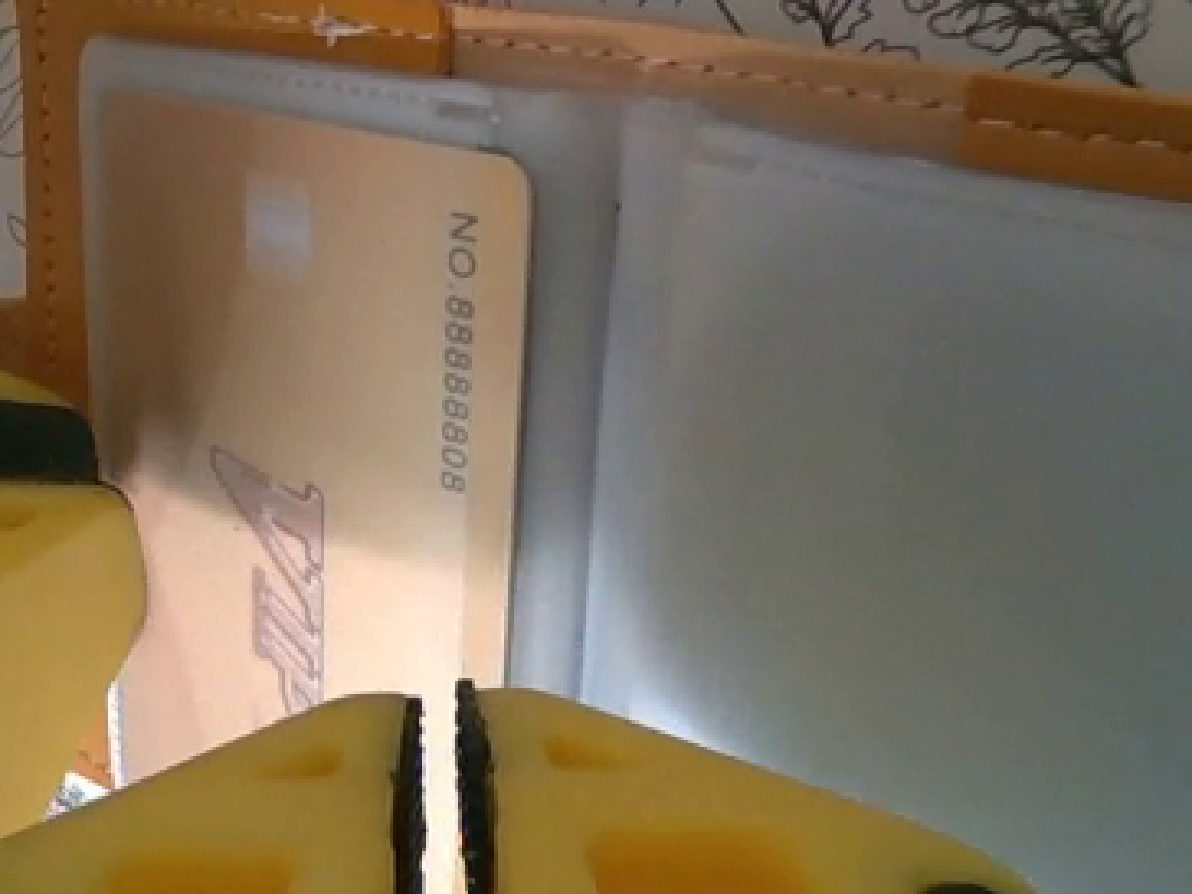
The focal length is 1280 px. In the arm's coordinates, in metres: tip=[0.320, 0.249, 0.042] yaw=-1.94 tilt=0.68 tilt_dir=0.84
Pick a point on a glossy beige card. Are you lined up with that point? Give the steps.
Glossy beige card: pixel (302, 279)
Spot straight below the gripper: (578, 638)
Gap right in the picture ≈ -0.029 m
Gap up in the picture ≈ 0.028 m
Picture right, in the arm's axes = (cos(yaw), sin(yaw)) = (cos(-1.94), sin(-1.94)) = (-0.361, -0.933)
Picture up, in the arm's axes = (-sin(yaw), cos(yaw)) = (0.933, -0.361)
Move = gap right · picture right + gap up · picture up = -0.029 · (-0.361, -0.933) + 0.028 · (0.933, -0.361) = (0.037, 0.017) m
Goal = tip + move = (0.320, 0.249) + (0.037, 0.017) = (0.357, 0.266) m
Length of the move = √(0.037² + 0.017²) = 0.041 m
Lined up (within 0.02 m)? 0.041 ≥ 0.02, so no
